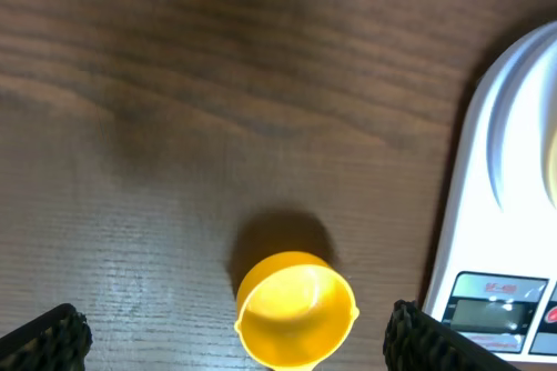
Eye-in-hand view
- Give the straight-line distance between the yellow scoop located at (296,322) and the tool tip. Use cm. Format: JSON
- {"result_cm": 13.7}
